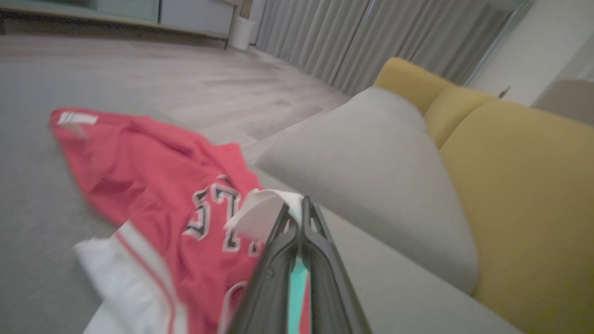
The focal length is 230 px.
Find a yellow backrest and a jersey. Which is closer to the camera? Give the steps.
Yellow backrest: pixel (516, 151), depth ≈ 64.5 cm
Jersey: pixel (168, 183), depth ≈ 23.1 cm
Depths: 23.1 < 64.5
Closer: jersey
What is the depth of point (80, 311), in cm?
14.7
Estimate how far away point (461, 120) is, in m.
1.297
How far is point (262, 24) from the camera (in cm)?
341.5
